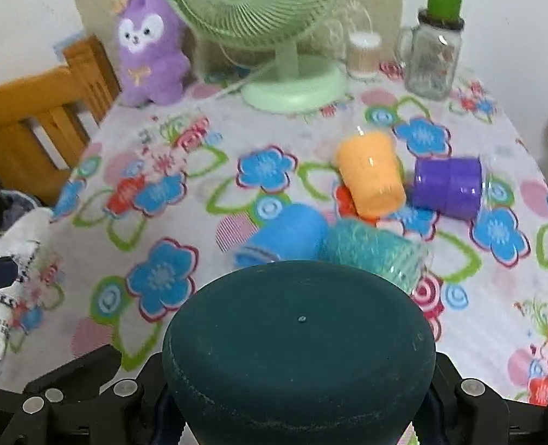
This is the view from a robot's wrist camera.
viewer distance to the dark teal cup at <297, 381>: 61 millimeters
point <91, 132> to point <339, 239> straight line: 706 millimeters
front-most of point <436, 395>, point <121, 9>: Point <436, 395>
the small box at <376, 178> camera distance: Not in this picture
